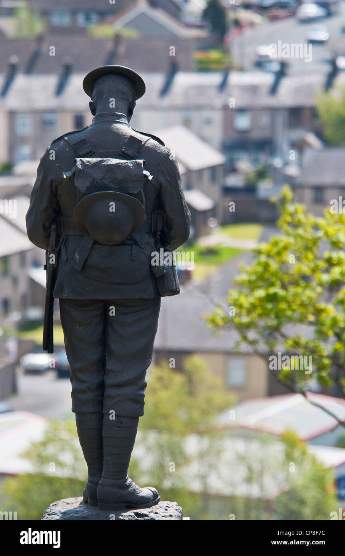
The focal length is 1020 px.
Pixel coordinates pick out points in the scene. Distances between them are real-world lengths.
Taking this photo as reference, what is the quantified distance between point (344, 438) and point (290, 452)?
656cm

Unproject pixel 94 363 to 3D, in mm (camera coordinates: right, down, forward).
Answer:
(-652, 710, 8453)

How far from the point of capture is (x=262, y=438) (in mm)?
43875

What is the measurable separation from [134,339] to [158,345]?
4878cm

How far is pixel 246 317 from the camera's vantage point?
19766 mm

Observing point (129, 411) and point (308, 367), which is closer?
point (129, 411)

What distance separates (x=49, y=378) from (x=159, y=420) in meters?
18.1

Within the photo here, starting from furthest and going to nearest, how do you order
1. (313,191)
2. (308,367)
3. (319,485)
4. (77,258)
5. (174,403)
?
(313,191) > (174,403) > (319,485) > (308,367) > (77,258)

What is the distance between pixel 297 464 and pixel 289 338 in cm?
2438

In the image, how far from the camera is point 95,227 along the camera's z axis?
8070 millimetres

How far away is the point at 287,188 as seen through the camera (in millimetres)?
22969

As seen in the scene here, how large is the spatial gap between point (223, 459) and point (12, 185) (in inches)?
1181

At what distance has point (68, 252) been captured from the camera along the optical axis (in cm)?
838

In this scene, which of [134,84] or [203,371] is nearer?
[134,84]

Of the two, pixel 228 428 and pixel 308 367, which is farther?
pixel 228 428

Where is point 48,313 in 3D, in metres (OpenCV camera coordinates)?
(-1.07, 0.31, 8.76)

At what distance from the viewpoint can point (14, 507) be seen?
4047 centimetres

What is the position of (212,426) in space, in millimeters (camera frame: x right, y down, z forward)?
(1903, 7050, 48344)

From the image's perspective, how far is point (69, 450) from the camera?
137 ft

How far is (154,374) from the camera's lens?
5225 centimetres

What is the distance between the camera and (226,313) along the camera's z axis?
20.9 metres

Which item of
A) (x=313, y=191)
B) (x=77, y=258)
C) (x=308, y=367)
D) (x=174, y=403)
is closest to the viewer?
(x=77, y=258)

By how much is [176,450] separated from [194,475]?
138cm
